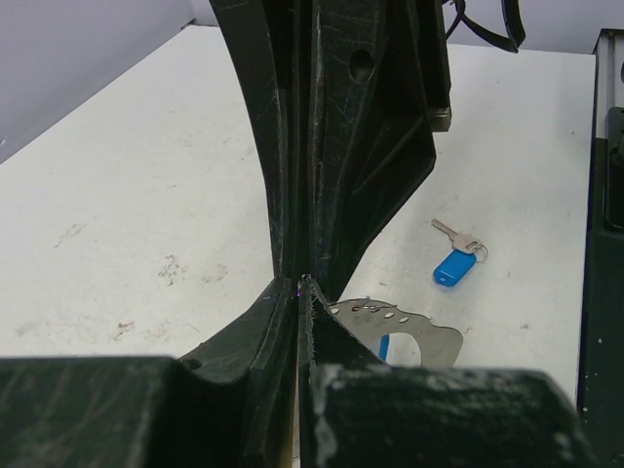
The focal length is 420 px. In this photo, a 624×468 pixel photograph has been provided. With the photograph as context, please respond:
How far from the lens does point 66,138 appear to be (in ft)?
1.953

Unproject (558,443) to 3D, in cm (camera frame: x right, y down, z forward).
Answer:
(1.8, 1.5, 3.0)

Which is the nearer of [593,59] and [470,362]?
[470,362]

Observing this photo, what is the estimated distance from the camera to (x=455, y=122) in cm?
51.4

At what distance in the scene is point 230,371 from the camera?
0.221 feet

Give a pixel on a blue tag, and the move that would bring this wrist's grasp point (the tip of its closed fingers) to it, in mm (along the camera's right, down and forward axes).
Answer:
(456, 264), offset (131, 8, 218)

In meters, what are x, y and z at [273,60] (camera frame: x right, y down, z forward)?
(-0.013, -0.058, 0.142)

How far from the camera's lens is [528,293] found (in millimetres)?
345

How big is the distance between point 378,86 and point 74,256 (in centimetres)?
39.8

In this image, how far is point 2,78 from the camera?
1.941 ft

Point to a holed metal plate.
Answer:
(408,331)

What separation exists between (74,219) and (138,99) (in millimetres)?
258

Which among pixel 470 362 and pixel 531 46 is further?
pixel 531 46

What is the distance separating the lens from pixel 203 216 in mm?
452

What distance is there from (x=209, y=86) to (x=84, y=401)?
26.68 inches

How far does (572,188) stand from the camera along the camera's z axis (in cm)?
41.8

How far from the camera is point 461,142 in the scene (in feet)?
1.593

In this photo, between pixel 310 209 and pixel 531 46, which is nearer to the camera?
pixel 310 209

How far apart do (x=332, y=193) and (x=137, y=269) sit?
32.7 centimetres
